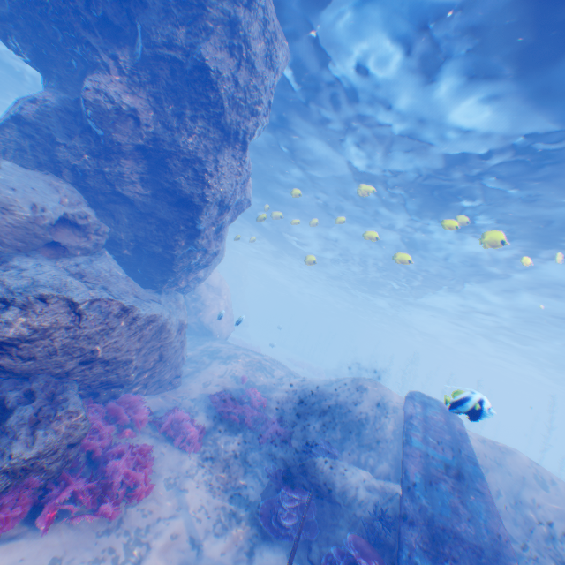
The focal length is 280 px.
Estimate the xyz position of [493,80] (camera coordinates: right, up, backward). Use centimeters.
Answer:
(590, 565, -791)

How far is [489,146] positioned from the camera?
391 inches

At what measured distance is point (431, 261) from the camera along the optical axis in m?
21.0

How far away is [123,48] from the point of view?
730cm

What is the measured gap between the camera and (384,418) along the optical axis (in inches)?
432

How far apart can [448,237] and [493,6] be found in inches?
475

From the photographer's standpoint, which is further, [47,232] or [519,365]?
[519,365]

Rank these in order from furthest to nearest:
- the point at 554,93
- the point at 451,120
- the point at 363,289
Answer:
the point at 363,289
the point at 451,120
the point at 554,93

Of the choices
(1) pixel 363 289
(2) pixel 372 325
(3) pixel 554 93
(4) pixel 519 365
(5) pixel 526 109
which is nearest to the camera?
(3) pixel 554 93

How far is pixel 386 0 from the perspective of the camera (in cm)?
715

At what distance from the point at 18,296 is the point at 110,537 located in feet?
15.4

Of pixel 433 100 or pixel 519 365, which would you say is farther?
pixel 519 365

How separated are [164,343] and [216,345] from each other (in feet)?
26.5

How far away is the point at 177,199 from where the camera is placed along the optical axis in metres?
8.80

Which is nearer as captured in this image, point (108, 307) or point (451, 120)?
point (108, 307)

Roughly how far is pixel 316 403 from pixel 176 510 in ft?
22.6

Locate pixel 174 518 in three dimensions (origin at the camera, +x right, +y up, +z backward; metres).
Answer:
(-2.35, -5.13, -6.14)

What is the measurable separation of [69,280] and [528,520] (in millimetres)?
13446

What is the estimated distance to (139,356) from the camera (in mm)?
7820

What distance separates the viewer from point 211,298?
20.2 metres

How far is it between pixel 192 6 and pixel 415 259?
20.1 meters

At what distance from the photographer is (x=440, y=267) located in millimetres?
21359

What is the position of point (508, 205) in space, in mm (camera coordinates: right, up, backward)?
(9825, 3352, -12258)
